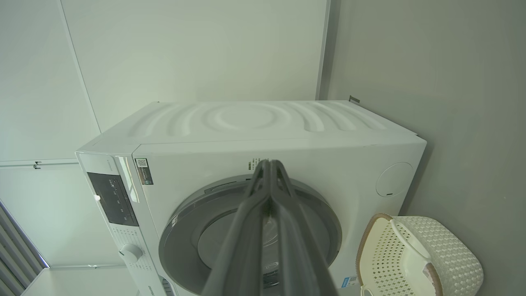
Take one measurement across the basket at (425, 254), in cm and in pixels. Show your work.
Real size ≈ 23.3 cm
Opposite edges: (357, 254), (473, 254)
Apparent size = 473 - 357 = 116 px
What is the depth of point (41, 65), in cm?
84.0
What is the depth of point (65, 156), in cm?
101.5
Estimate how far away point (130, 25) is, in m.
0.84
